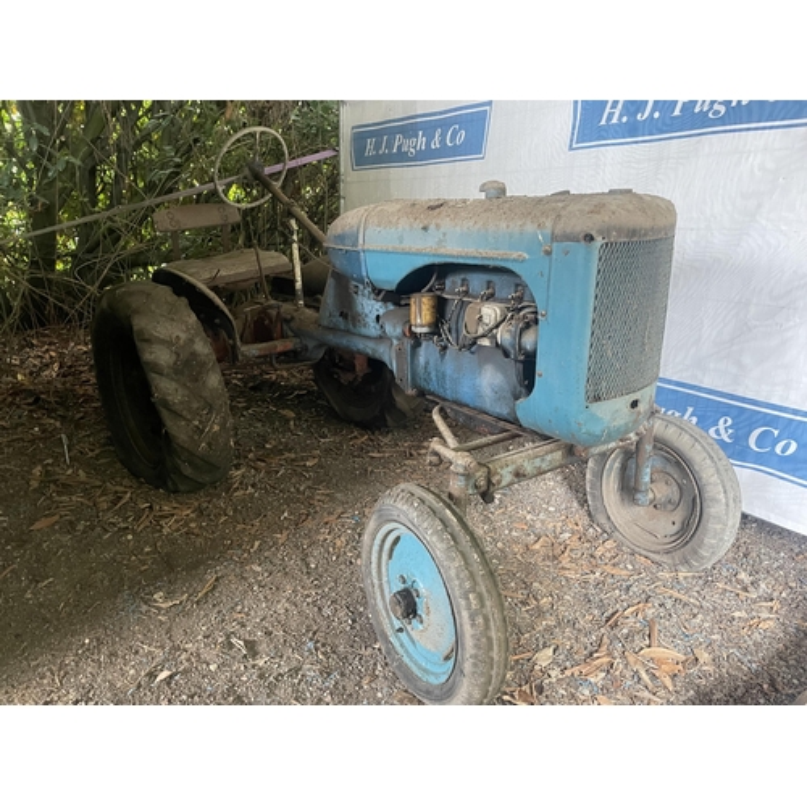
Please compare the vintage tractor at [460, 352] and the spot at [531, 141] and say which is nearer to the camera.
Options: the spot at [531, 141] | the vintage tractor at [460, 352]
the vintage tractor at [460, 352]
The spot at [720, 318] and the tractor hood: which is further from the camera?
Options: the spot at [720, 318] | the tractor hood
the spot at [720, 318]
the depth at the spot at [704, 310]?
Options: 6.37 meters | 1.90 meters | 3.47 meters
3.47 meters
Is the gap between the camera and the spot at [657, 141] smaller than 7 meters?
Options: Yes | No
Yes
